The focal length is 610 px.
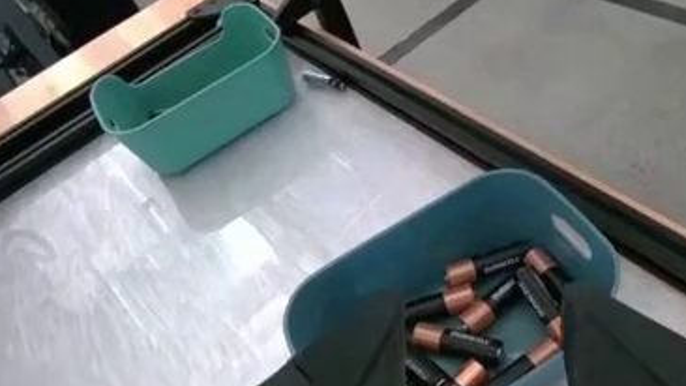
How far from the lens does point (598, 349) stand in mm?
81

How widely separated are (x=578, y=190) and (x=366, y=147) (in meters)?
0.171

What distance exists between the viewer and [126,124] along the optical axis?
54.0 centimetres

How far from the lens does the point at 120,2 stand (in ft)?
7.887

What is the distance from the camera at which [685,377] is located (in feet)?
0.209

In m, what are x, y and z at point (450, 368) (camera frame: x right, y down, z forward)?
(0.058, 0.093, 0.314)

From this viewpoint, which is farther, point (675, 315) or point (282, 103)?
point (282, 103)

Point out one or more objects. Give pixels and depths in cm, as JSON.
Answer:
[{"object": "blue bin", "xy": [448, 302], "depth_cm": 32.9}]

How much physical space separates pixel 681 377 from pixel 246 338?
0.346 metres

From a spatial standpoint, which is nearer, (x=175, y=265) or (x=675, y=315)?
(x=675, y=315)

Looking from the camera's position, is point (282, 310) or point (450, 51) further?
point (450, 51)

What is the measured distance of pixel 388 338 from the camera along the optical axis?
3.22 inches

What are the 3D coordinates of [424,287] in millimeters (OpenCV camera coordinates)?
(47, 54, 342)

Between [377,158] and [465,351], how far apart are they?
190 millimetres

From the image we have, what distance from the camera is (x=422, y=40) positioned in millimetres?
2048

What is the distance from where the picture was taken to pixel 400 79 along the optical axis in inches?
19.35

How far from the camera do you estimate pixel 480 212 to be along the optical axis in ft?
1.095

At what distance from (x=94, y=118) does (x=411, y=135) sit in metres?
0.322
